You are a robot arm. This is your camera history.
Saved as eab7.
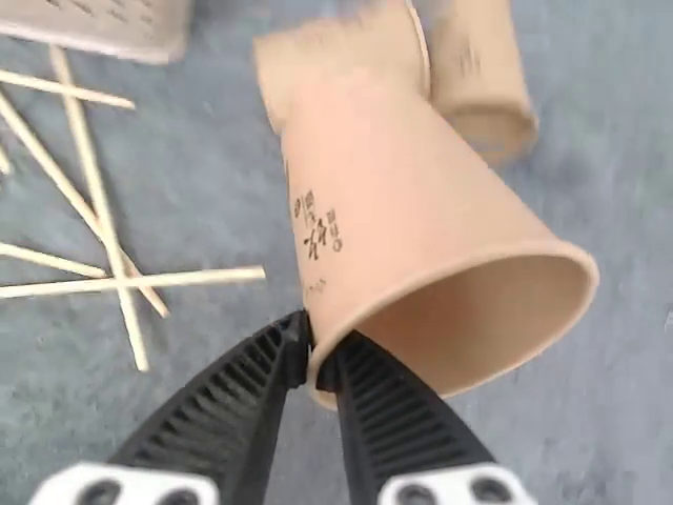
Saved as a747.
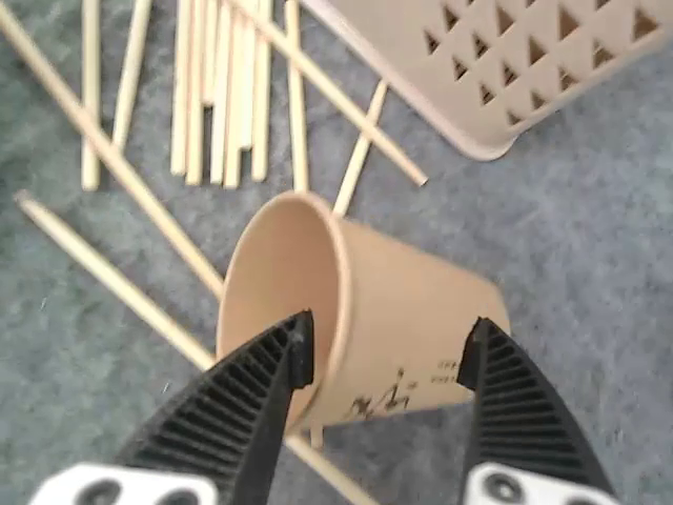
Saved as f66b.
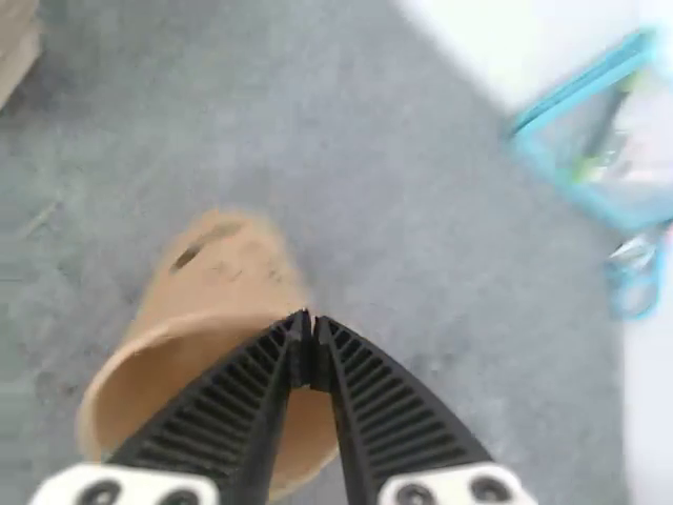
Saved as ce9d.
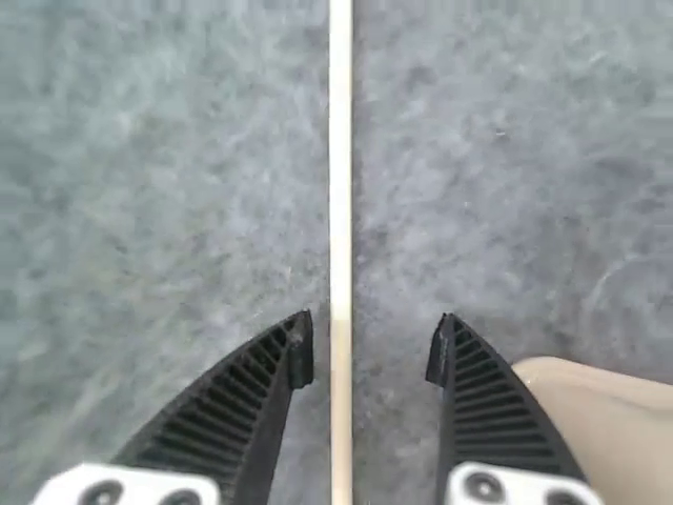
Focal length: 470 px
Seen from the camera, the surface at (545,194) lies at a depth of 144mm.
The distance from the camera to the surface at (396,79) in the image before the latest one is 332mm.
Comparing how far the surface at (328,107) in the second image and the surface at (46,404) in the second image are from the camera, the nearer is the surface at (46,404) in the second image.
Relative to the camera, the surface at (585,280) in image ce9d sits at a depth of 144mm.
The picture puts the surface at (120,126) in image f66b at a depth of 207mm.
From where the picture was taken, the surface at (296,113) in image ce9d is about 137mm away.
